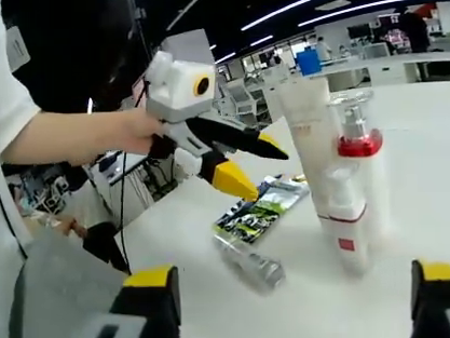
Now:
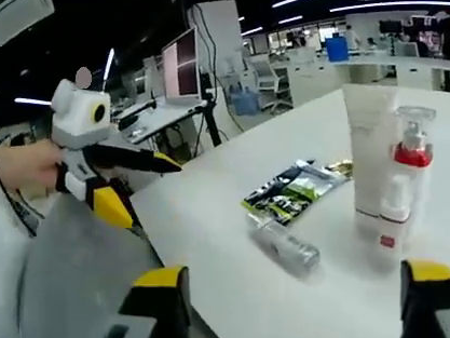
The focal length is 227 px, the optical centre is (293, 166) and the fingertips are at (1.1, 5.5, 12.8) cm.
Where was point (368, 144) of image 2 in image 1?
[310, 142]
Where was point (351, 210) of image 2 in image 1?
[316, 217]
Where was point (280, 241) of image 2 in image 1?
[243, 259]
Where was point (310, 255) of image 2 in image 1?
[272, 269]
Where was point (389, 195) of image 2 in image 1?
[334, 194]
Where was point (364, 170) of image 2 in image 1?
[312, 171]
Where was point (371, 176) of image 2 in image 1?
[319, 176]
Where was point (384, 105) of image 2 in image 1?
[318, 97]
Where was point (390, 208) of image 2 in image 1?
[337, 207]
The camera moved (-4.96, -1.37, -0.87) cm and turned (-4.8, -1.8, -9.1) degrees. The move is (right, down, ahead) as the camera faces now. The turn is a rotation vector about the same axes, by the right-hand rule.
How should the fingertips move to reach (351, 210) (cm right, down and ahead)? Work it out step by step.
In image 1: (316, 217)
Lens distortion: small
Without the rotation = (316, 217) rotated by (4.8, 1.8, 9.1) degrees = (316, 201)
Parallax in x = 316 - 351 = -35 px
Pixels from centre = 316 - 293 = 23 px
Depth = (focal length · move right - pixels from centre · move ahead) / parallax = (227 · (-4.96) - 23 · (-0.87)) / (-35) = (-1125.92 - (-20.01)) / (-35) = -1105.91 / (-35) = 31.6 cm
Right of the camera ≈ 8.3 cm
Down from the camera ≈ 6.4 cm
From the fingertips = (right, down, depth) - fingertips = (8.3, 6.4, 31.6) - (1.1, 5.5, 12.8) = (7.2, 0.9, 18.8) cm
Between the fingers? no
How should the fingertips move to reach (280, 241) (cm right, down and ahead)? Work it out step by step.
In image 1: (243, 259)
Lens distortion: too large to triangulate
Depth ≈ 26.1 cm
Right of the camera ≈ -1.6 cm
Down from the camera ≈ 9.0 cm
From the fingertips = (right, down, depth) - fingertips = (-1.6, 9.0, 26.1) - (1.1, 5.5, 12.8) = (-2.7, 3.5, 13.3) cm
Between the fingers? no
